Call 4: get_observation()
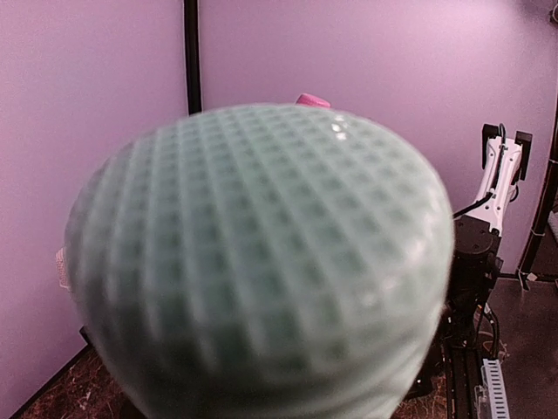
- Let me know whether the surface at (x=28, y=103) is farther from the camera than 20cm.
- Yep
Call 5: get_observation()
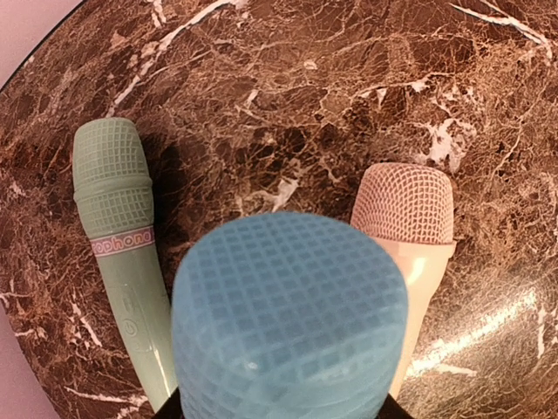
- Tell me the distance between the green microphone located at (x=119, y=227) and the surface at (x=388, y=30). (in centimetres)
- About 18.0cm
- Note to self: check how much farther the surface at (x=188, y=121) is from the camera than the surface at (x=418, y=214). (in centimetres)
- About 6.3cm
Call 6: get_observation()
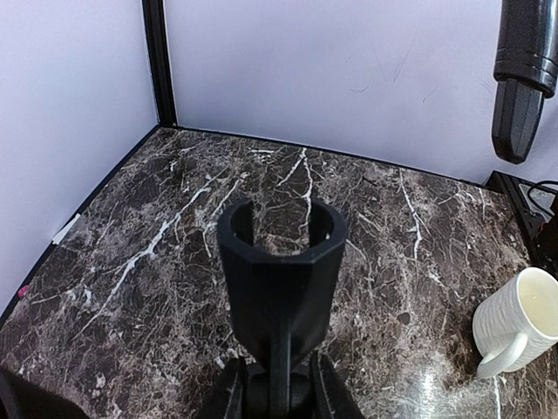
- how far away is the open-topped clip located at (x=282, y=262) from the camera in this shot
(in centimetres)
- About 6.7cm
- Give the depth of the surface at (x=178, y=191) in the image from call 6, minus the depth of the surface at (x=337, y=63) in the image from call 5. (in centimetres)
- 28.5cm
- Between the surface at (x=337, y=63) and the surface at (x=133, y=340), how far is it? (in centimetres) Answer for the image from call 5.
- About 18.7cm
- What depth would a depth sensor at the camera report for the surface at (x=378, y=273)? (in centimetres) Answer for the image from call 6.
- About 34.2cm
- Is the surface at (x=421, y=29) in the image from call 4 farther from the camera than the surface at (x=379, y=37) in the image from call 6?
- Yep
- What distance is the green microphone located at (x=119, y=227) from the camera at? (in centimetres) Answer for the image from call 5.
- About 13.3cm
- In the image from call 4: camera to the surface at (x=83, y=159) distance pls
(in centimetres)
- About 51.7cm
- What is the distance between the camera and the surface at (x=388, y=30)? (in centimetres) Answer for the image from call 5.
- About 14.1cm
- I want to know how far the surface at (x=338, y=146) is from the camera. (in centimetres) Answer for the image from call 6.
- About 58.9cm
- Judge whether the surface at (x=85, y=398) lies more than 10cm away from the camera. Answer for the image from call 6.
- Yep
